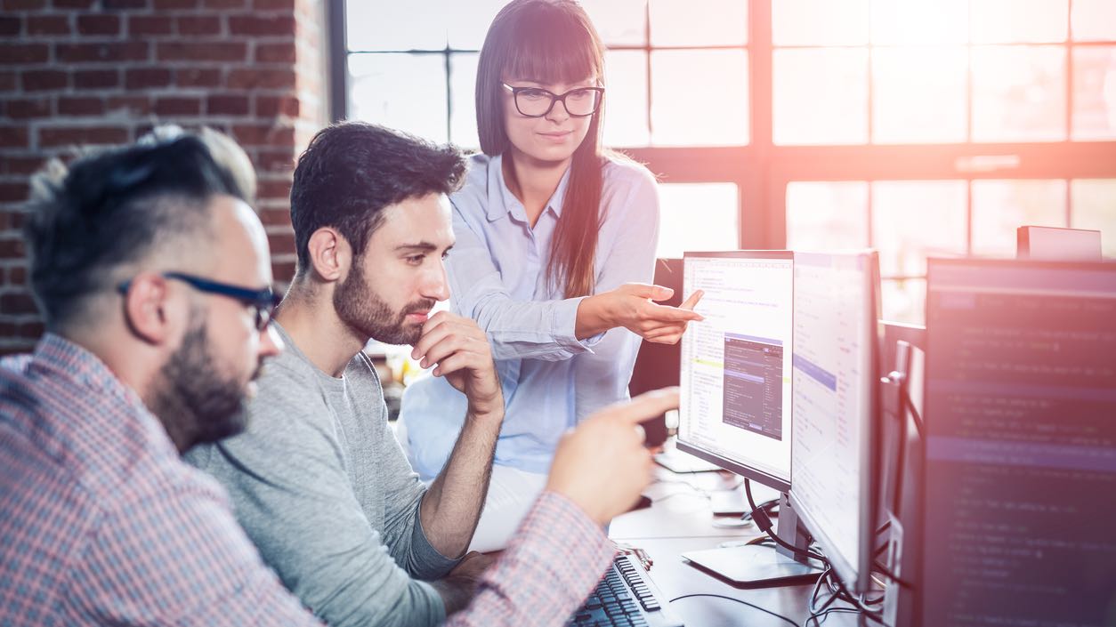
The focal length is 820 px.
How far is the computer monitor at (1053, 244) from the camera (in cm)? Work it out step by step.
Opposite edges: (1016, 241), (1101, 245)
Physical size ≈ 14.4 cm
Apparent size = √((1101 − 1016)² + (245 − 241)²) = 85 px
Depth = focal length × physical size ÷ apparent size = 820 × 14.4 ÷ 85 = 138.9 cm
